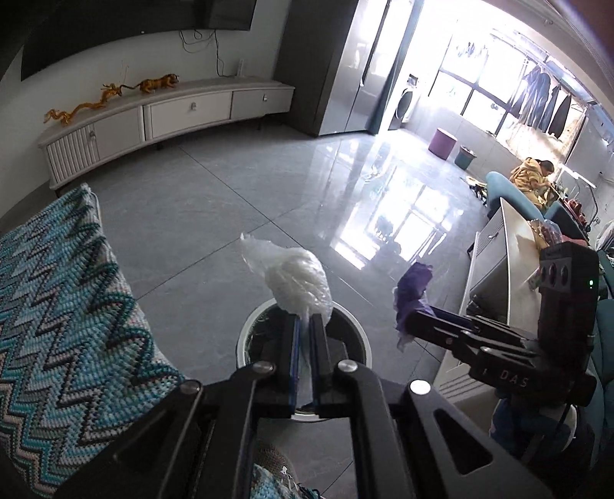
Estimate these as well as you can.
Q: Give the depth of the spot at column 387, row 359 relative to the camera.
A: The depth is 69.7cm.
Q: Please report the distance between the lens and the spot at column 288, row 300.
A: The depth is 12.2cm.
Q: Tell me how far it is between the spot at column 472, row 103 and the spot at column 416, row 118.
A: Just about 99.9cm.
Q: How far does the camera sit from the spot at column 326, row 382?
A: Around 7.4cm.
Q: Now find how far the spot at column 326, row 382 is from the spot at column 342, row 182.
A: Around 138.2cm, point to point.
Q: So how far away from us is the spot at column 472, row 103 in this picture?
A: The spot at column 472, row 103 sits about 221.7cm away.
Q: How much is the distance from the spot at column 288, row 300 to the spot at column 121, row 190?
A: Roughly 126.4cm in a straight line.
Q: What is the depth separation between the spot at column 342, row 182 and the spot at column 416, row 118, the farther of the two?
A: Around 154.4cm deeper.
